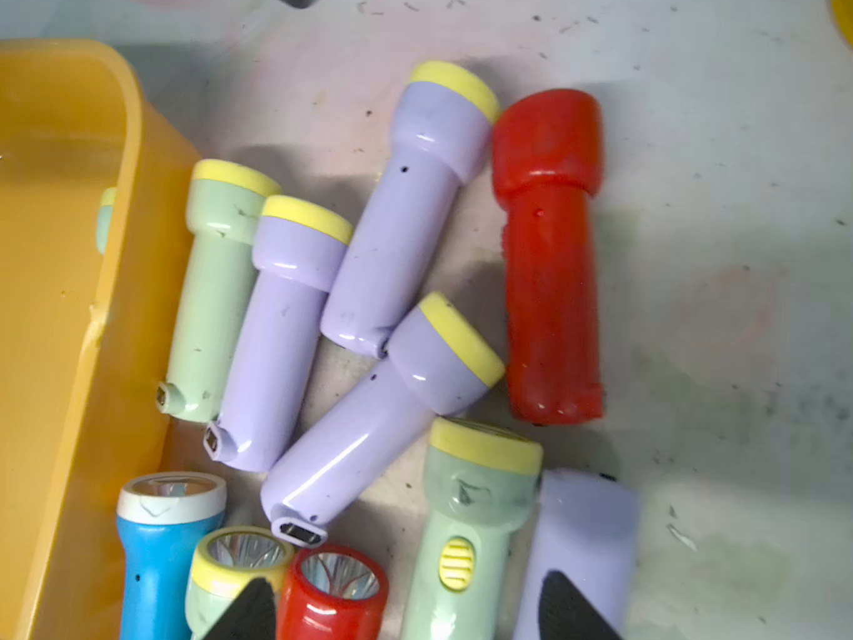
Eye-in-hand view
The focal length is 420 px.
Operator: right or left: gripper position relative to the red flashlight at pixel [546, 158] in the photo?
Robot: left
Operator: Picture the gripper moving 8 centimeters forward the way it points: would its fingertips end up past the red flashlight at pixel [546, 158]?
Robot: no
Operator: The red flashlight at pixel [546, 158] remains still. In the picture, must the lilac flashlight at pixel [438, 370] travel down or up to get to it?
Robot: up
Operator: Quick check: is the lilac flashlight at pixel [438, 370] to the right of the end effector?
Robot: yes
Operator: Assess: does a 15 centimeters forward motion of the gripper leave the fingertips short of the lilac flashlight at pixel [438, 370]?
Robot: no
